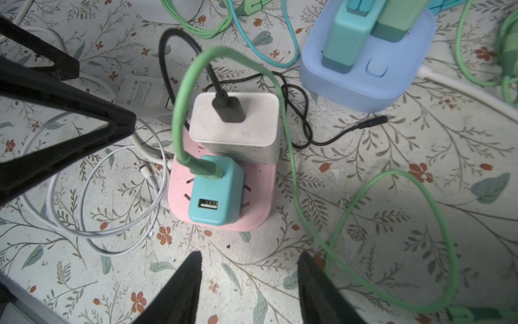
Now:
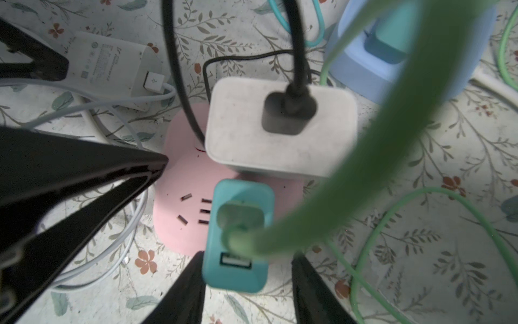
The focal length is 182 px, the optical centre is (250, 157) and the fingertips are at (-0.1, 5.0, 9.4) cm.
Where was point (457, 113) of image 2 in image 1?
[421, 108]
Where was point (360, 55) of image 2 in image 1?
[319, 70]
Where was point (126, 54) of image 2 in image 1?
[155, 86]
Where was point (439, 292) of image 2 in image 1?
[411, 268]
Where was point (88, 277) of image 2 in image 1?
[125, 246]
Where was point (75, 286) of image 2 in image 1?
[116, 252]
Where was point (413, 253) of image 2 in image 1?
[384, 231]
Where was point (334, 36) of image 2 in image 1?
[301, 57]
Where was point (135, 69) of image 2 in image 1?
[160, 96]
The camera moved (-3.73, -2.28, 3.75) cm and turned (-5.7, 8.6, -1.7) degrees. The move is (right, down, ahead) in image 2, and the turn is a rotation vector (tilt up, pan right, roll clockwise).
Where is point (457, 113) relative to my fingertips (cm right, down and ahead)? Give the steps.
Same point in image 1: (421, 108)
Lens distortion: small
Corrected for the turn = (421, 108) rotated by (5.7, -8.6, 1.7) degrees = (381, 99)
Parallax in x = 381 - 457 = -76 px
Pixels from centre = 381 - 250 = 131 px
Depth = (focal length × move right - pixels from centre × move ahead) / parallax = (182 × (-3.73) - 131 × 3.75) / (-76) = (-678.86 - 491.25) / (-76) = -1170.11 / (-76) = 15.4 cm
Right of the camera ≈ 17.6 cm
Down from the camera ≈ -3.5 cm
Offset = (right, down, depth) - fingertips = (17.6, -3.5, 15.4) - (-0.1, 5.0, 9.4) = (17.7, -8.5, 6.0) cm
Would closing now pinch that exact spot? no
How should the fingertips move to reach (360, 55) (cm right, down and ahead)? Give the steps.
Same point in image 1: (319, 70)
Lens distortion: small
Corrected for the turn = (319, 70) rotated by (5.7, -8.6, 1.7) degrees = (295, 53)
Parallax in x = 295 - 360 = -65 px
Pixels from centre = 295 - 250 = 45 px
Depth = (focal length × move right - pixels from centre × move ahead) / parallax = (182 × (-3.73) - 45 × 3.75) / (-65) = (-678.86 - 168.75) / (-65) = -847.61 / (-65) = 13.0 cm
Right of the camera ≈ 7.9 cm
Down from the camera ≈ -6.9 cm
Offset = (right, down, depth) - fingertips = (7.9, -6.9, 13.0) - (-0.1, 5.0, 9.4) = (8.0, -11.9, 3.6) cm
Would closing now pinch that exact spot? no
